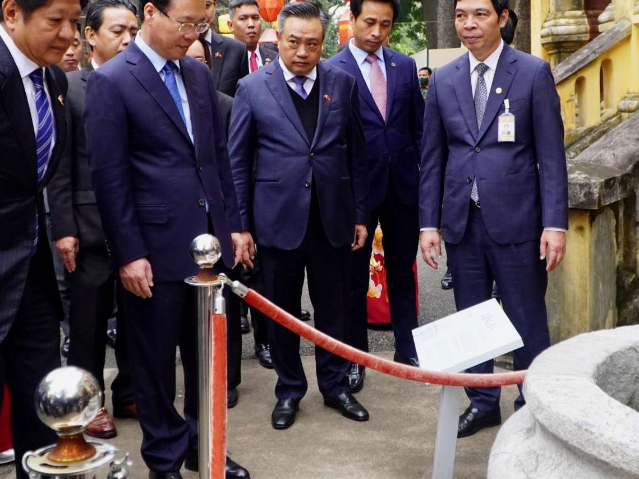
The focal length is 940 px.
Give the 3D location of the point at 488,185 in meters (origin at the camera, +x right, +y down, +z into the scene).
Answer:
(0.75, -0.24, 4.16)

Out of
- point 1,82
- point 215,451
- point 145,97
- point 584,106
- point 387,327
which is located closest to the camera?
point 215,451

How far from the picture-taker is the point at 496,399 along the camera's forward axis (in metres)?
4.43

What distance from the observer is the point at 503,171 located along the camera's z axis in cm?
414

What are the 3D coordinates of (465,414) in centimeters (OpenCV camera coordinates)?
(70, 84, 446)

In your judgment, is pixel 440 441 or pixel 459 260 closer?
pixel 440 441

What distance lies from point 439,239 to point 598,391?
261 centimetres

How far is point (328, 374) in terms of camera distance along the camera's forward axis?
4.84 metres

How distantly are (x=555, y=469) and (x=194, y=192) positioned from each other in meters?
2.13

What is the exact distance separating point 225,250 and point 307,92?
3.80ft

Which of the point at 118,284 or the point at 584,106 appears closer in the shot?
the point at 118,284

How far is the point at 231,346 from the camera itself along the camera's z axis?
4979 millimetres

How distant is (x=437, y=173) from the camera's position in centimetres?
442

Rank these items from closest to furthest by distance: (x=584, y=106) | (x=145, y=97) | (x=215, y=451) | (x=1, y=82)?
1. (x=215, y=451)
2. (x=1, y=82)
3. (x=145, y=97)
4. (x=584, y=106)

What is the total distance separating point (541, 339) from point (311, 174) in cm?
134

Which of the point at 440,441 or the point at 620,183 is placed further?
the point at 620,183

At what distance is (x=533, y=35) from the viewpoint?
35.3ft

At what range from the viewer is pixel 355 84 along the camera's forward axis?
15.8ft

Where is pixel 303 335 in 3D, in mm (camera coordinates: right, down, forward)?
(-55, 343, 3390)

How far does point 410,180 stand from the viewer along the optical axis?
5.35 metres

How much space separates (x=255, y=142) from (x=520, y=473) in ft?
9.67

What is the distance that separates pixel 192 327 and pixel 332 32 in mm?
43178

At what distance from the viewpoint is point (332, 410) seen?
4.86 metres
